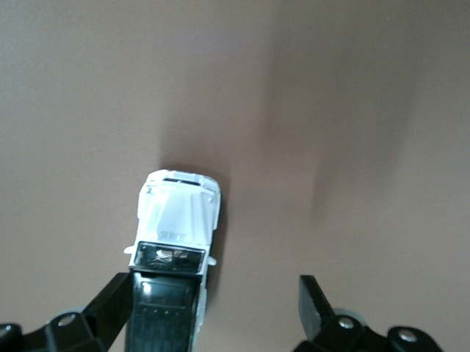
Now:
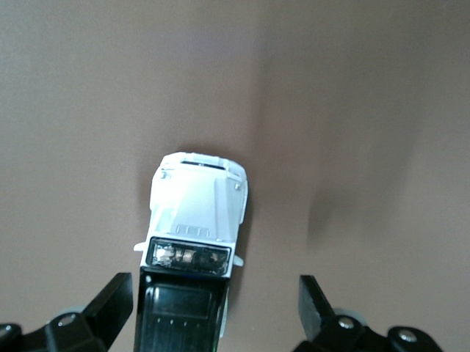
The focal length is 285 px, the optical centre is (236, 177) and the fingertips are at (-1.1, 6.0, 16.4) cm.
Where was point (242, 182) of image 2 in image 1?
[215, 195]
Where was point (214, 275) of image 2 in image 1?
[190, 273]
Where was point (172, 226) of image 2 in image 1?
[156, 233]
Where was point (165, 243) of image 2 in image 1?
[150, 246]
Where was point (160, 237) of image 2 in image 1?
[146, 242]
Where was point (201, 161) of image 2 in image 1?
[180, 178]
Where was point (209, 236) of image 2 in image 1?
[187, 241]
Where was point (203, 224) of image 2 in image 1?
[181, 231]
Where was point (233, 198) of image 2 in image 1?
[207, 209]
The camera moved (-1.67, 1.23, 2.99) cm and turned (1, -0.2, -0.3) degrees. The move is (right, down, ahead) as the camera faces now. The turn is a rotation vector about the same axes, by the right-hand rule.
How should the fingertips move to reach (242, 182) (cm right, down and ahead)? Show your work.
Same point in image 1: (215, 195)
Lens distortion: small
Without the rotation = (215, 195) rotated by (-1, 0.2, 0.3) degrees = (216, 200)
Parallax in x = 216 − 242 = -26 px
Pixels from centre = 216 − 236 = -20 px
Depth = (focal length × move right − pixels from centre × move ahead) ÷ parallax = (285 × (-1.67) − (-20) × 2.99) ÷ (-26) = (-475.95 − (-59.8)) ÷ (-26) = -416.15 ÷ (-26) = 16.0 cm
Right of the camera = (x − centre x) × depth ÷ focal length = (242 − 236) × 16.0 ÷ 285 = 0.3 cm
Down from the camera = (y − centre y) × depth ÷ focal length = (182 − 177) × 16.0 ÷ 285 = 0.3 cm
From the fingertips = (right, down, depth) − fingertips = (0.3, 0.3, 16.0) − (-1.1, 6.0, 16.4) = (1.4, -5.7, -0.4) cm
Between the fingers? no
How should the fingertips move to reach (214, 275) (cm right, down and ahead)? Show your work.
Same point in image 1: (190, 273)
Lens distortion: small
Without the rotation = (190, 273) rotated by (-1, 0.2, 0.3) degrees = (190, 278)
Parallax in x = 190 − 214 = -24 px
Pixels from centre = 190 − 236 = -46 px
Depth = (focal length × move right − pixels from centre × move ahead) ÷ parallax = (285 × (-1.67) − (-46) × 2.99) ÷ (-24) = (-475.95 − (-137.54)) ÷ (-24) = -338.41 ÷ (-24) = 14.1 cm
Right of the camera = (x − centre x) × depth ÷ focal length = (214 − 236) × 14.1 ÷ 285 = -1.1 cm
Down from the camera = (y − centre y) × depth ÷ focal length = (275 − 177) × 14.1 ÷ 285 = 4.8 cm
From the fingertips = (right, down, depth) − fingertips = (-1.1, 4.8, 14.1) − (-1.1, 6.0, 16.4) = (0.0, -1.2, -2.3) cm
Between the fingers? maybe
